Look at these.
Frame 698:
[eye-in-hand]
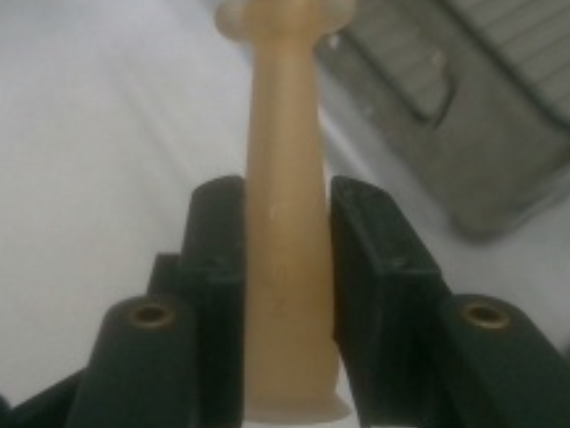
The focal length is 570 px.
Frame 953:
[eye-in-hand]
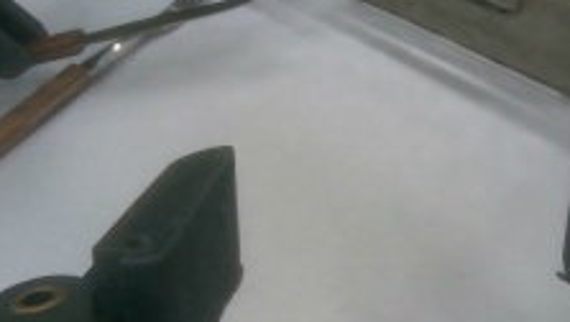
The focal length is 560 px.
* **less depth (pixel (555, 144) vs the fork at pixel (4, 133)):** Pixel (555, 144).
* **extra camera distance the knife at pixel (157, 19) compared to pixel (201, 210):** 24.1 cm.
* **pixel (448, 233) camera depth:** 19.4 cm.
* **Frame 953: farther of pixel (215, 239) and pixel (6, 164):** Pixel (6, 164).
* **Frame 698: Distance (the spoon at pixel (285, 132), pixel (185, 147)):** 13.0 cm.
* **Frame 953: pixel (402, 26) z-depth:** 27.2 cm.
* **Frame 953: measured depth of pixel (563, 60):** 20.1 cm.
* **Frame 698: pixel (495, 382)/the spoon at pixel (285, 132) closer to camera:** Pixel (495, 382).
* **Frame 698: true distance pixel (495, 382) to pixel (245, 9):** 6.5 cm.
